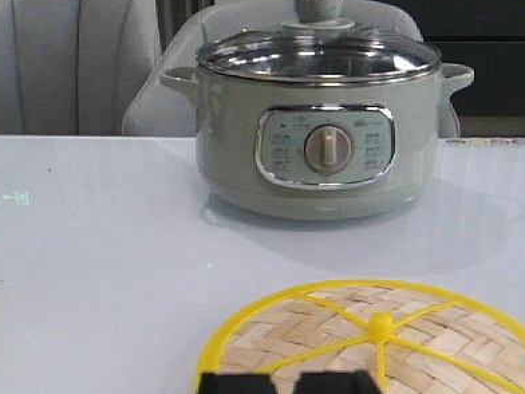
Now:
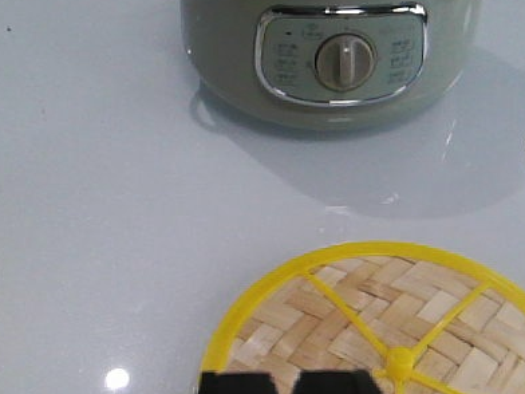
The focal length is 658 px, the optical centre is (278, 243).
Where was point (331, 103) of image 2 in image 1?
[319, 186]
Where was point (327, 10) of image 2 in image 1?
[313, 106]
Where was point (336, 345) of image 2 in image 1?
[325, 326]
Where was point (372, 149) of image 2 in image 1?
[356, 236]
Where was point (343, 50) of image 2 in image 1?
[327, 137]
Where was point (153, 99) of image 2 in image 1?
[167, 208]
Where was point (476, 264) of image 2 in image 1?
[448, 291]
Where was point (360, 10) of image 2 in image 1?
[340, 107]
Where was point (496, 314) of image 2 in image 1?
[466, 315]
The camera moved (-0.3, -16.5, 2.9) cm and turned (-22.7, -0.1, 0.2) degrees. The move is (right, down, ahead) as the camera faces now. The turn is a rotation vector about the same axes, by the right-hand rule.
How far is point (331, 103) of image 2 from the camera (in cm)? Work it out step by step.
Same point in image 1: (319, 186)
Lens distortion: small
Without the rotation = (319, 186) rotated by (22.7, 0.1, -0.2) degrees = (325, -102)
Disparity in y = -102 - 103 = -205 px
Pixels from centre = -102 - 243 = -345 px
Depth = (focal length * move down - pixels from centre * move ahead) / disparity = (658 * (-16.5) - (-345) * 2.9) / (-205) = (-10857 - (-1000.5)) / (-205) = -9856.5 / (-205) = 48.1 cm
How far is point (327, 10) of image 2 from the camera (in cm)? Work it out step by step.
Same point in image 1: (313, 106)
Lens distortion: small
Without the rotation = (313, 106) rotated by (22.7, 0.1, -0.2) degrees = (320, -209)
Disparity in y = -209 - 10 = -219 px
Pixels from centre = -209 - 243 = -452 px
Depth = (focal length * move down - pixels from centre * move ahead) / disparity = (658 * (-16.5) - (-452) * 2.9) / (-219) = (-10857 - (-1310.8)) / (-219) = -9546.2 / (-219) = 43.6 cm
